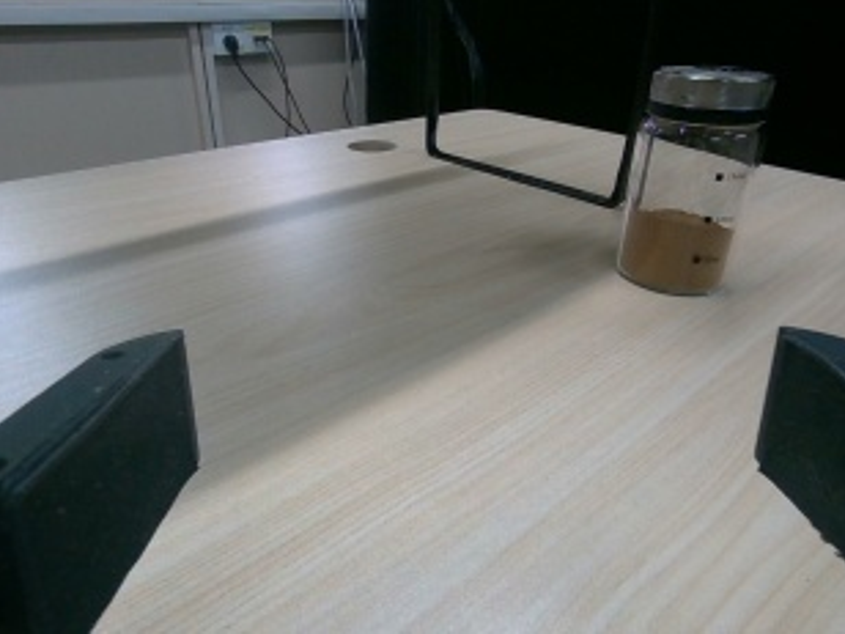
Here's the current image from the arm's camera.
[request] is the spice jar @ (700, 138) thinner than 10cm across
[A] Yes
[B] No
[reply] A
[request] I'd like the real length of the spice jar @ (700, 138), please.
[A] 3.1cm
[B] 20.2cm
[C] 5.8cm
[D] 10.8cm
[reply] D
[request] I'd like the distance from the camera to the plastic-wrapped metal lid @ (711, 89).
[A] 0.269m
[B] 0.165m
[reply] A
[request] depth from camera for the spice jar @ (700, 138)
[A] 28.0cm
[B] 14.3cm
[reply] A
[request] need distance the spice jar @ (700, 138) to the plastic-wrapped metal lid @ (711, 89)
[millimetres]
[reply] 22mm
